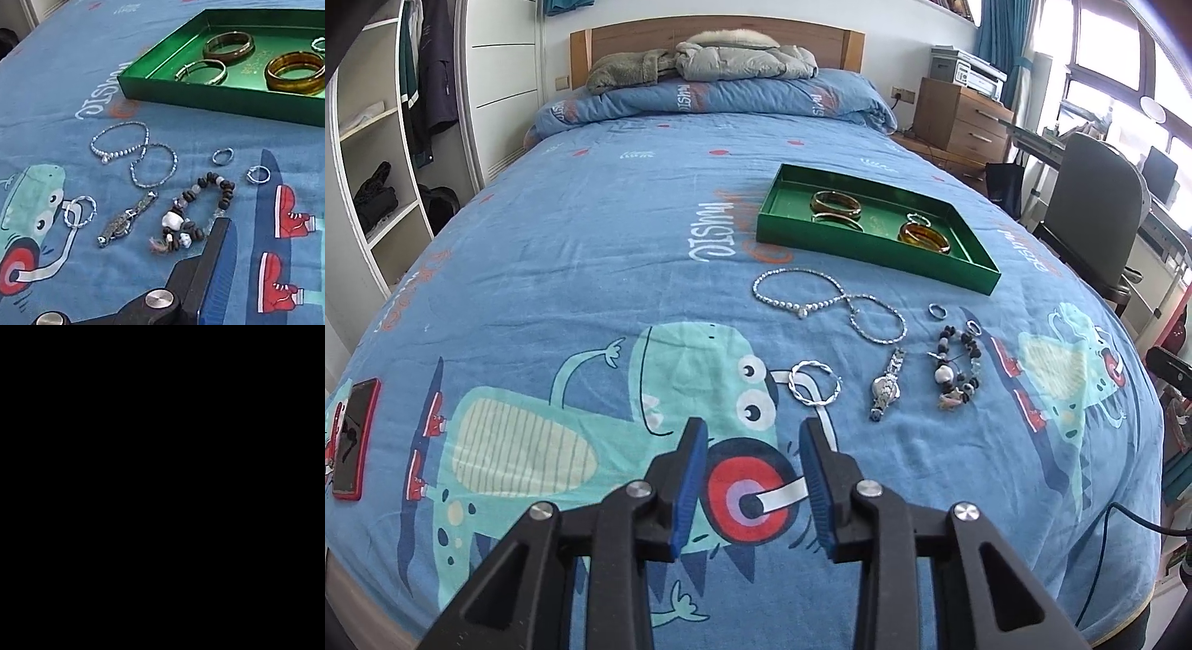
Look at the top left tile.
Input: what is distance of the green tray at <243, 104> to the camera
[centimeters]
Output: Approximately 37.6 centimeters.
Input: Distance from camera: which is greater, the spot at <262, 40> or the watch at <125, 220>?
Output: The spot at <262, 40>.
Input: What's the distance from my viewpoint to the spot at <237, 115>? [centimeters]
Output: Approximately 39.0 centimeters.
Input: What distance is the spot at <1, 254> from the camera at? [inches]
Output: Approximately 15.4 inches.
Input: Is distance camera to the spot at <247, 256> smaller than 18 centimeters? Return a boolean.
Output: False
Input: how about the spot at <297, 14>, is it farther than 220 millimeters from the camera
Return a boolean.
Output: True
